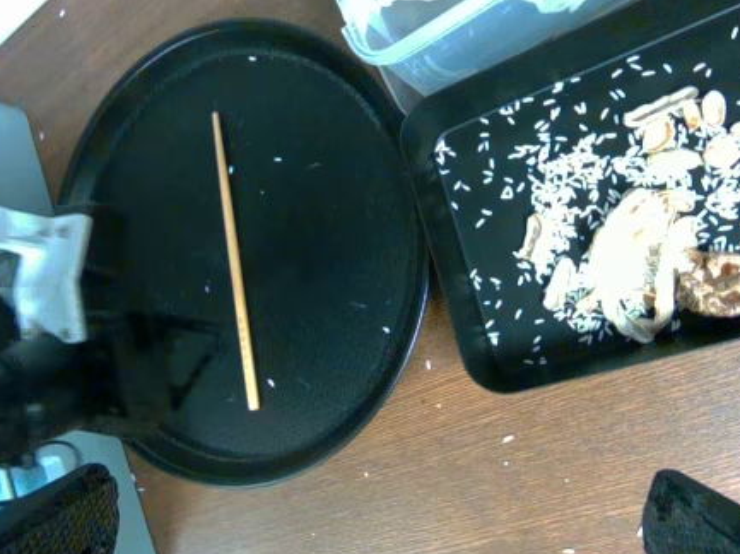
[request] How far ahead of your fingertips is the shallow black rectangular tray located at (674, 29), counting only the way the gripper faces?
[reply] About 11.2 in
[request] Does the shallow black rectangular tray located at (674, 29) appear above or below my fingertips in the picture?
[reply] Above
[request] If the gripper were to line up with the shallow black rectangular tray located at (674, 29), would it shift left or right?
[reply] Right
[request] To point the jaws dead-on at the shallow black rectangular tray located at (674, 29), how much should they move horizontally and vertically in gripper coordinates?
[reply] Right: 6.7 in / up: 3.1 in
